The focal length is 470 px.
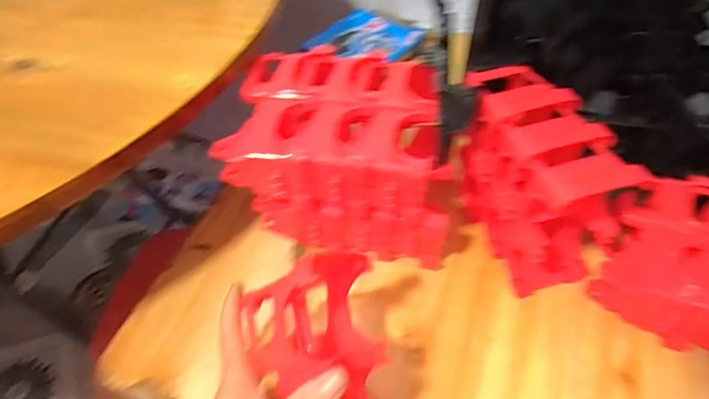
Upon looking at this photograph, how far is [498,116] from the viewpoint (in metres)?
0.42

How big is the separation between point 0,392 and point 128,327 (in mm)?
743

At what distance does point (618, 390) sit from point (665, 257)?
121 mm

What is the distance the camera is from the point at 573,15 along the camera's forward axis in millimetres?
490

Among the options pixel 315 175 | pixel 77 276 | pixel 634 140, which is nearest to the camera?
pixel 315 175

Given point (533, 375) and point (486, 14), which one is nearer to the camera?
point (533, 375)

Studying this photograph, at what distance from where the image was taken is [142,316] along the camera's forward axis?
456 mm

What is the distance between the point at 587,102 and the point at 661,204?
150 mm

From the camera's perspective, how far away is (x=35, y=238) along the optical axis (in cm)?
104.4

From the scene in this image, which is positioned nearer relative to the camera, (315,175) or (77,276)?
(315,175)

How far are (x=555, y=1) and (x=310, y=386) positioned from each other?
0.43m

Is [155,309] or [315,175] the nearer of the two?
[315,175]

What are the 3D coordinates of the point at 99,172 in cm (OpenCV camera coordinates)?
(-18.7, -1.9, 34.3)

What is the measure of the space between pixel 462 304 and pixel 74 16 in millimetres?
482

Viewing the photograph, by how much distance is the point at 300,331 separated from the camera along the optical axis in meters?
0.39

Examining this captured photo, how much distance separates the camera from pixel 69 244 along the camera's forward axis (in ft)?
3.66

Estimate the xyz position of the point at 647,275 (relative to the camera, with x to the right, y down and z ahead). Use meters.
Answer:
(0.251, 0.065, 0.401)

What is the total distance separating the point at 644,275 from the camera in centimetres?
40.2

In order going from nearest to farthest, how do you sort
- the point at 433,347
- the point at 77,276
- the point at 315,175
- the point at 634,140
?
the point at 315,175 < the point at 433,347 < the point at 634,140 < the point at 77,276

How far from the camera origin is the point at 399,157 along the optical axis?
38.7 centimetres

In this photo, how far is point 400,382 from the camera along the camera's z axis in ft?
1.34

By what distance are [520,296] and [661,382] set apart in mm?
131

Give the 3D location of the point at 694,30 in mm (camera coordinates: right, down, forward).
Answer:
(344, -171, 474)
